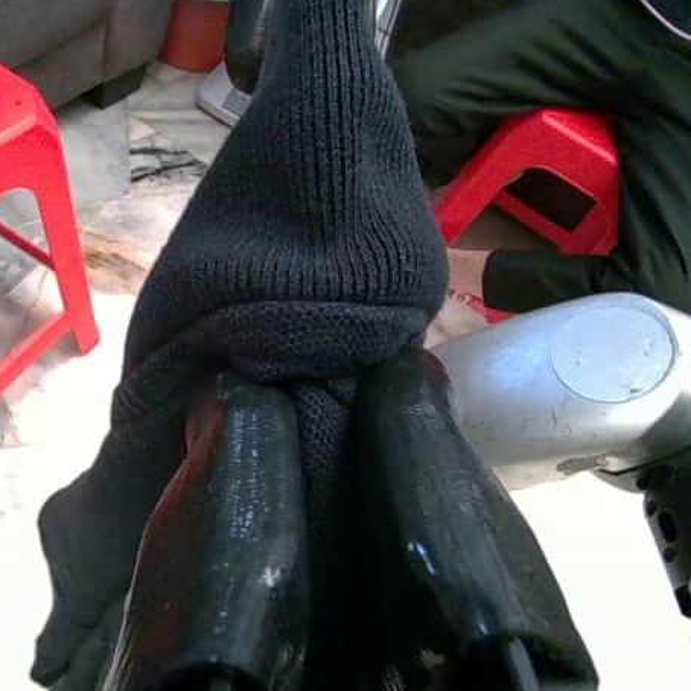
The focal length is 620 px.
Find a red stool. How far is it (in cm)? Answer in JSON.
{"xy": [571, 145], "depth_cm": 88.4}
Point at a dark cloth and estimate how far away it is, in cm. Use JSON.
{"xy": [580, 47], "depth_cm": 83.4}
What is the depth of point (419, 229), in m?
0.09
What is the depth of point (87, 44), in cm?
103.6
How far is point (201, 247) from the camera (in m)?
0.09
